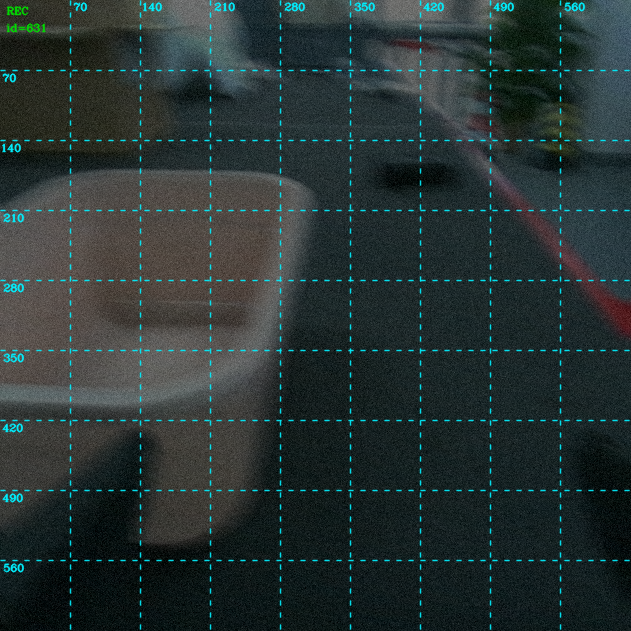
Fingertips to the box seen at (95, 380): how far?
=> approximately 421 millimetres
